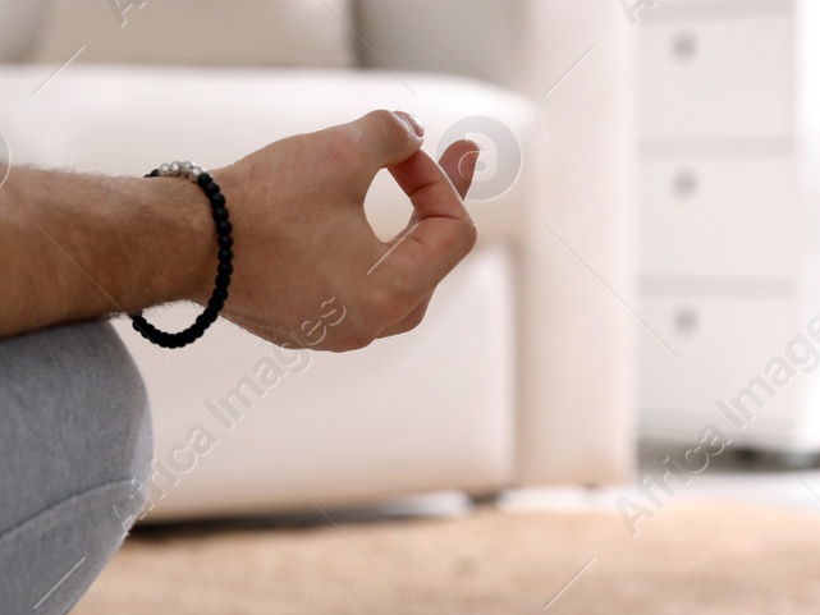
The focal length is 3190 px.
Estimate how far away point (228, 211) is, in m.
1.252
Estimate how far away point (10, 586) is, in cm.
113.9
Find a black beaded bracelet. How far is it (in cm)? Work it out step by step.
Location: (223, 258)
Edges: (183, 347), (206, 173)
Size in pixels = √((206 − 183)² + (347 − 173)²) = 176 px
Actual size ≈ 7.0 cm
Depth = focal length × actual size / size in pixels = 3190 × 7.0 / 176 = 126.9 cm
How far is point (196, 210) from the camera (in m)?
1.247
